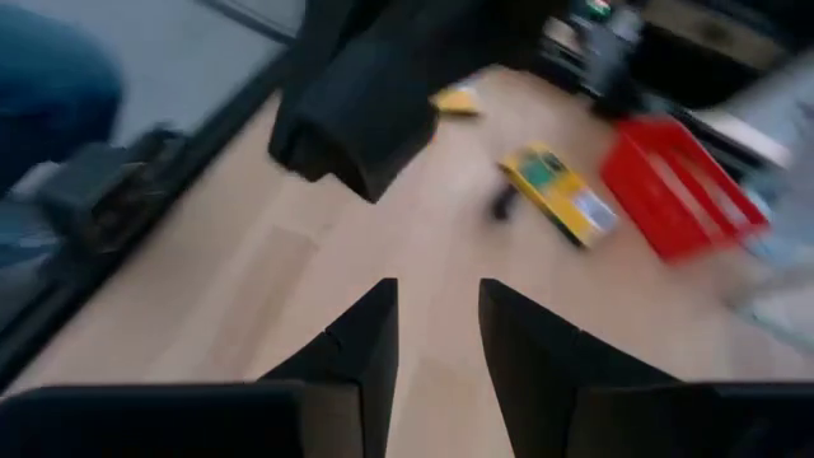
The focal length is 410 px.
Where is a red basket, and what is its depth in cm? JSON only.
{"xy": [682, 204], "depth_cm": 38.6}
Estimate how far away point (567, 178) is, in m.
0.419
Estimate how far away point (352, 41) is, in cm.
9.2
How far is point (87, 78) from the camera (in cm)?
64.1
